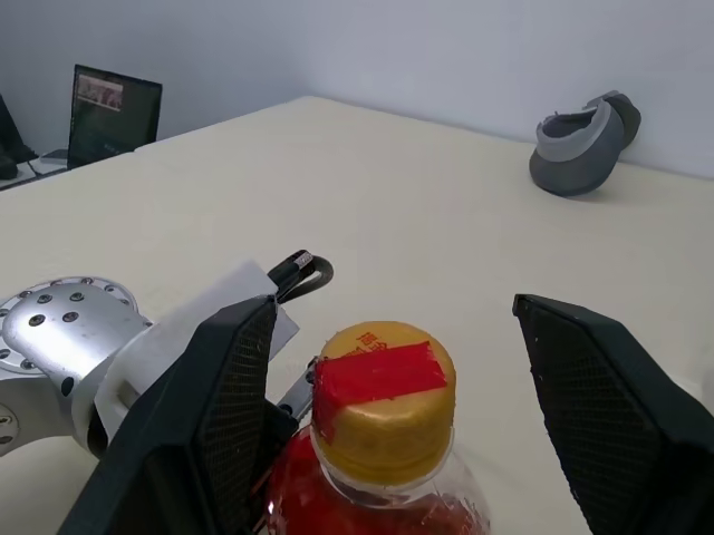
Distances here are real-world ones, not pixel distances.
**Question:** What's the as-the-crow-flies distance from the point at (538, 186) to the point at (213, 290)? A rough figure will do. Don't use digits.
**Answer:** Five hundred seven millimetres

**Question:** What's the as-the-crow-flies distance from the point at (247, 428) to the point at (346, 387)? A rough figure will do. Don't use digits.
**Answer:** Nineteen millimetres

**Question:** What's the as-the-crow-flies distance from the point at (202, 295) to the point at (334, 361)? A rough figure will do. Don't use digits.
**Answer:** Sixty-four millimetres

